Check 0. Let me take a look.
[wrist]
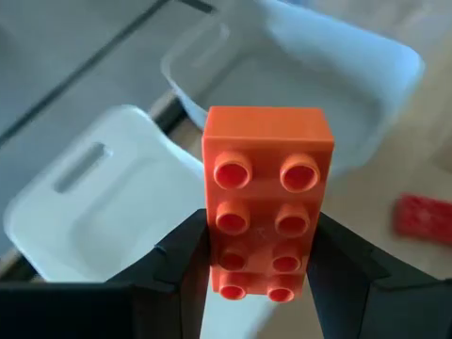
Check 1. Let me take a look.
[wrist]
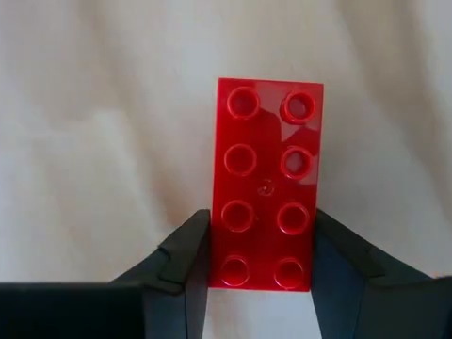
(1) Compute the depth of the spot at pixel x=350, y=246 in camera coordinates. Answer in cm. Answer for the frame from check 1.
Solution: Roughly 7.6 centimeters
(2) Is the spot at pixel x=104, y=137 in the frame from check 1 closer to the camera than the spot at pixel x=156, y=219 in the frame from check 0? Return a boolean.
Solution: True
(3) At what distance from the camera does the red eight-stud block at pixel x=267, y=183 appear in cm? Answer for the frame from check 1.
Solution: Roughly 8.9 centimeters
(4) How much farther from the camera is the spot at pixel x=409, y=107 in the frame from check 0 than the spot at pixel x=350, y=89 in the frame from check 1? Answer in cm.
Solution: 19.7 centimeters
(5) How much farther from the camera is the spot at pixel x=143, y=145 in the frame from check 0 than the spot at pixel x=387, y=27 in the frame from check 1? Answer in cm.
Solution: 18.1 centimeters
